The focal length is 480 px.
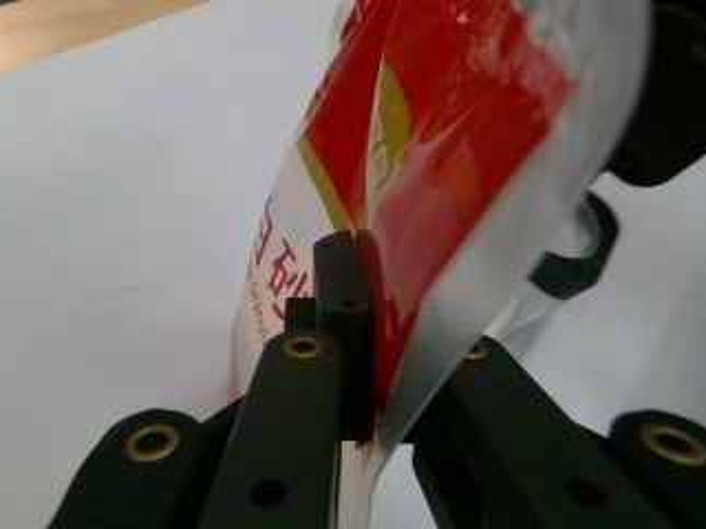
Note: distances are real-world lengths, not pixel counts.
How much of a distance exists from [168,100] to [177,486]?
30.5 cm

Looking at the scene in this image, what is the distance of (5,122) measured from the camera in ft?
0.839

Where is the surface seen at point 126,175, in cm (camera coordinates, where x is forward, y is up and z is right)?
(26.8, 5.2, -13.2)

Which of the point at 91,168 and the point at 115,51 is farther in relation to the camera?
the point at 115,51

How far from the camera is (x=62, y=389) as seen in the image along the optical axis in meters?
0.204

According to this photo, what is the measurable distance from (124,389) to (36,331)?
0.050 meters

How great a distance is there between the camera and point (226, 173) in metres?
0.294

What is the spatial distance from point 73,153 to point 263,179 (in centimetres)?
11.2

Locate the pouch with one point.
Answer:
(457, 144)

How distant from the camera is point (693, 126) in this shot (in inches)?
9.75

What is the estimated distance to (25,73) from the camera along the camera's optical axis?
27.6 cm

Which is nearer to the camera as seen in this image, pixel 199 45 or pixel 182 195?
pixel 182 195

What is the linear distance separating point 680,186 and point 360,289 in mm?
482

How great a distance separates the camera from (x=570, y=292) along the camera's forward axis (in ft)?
0.781

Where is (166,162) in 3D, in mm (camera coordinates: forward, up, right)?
(282, 63, -114)

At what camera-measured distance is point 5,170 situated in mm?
242

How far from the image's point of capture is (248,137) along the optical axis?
31.5cm

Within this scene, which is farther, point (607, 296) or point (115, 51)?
point (607, 296)
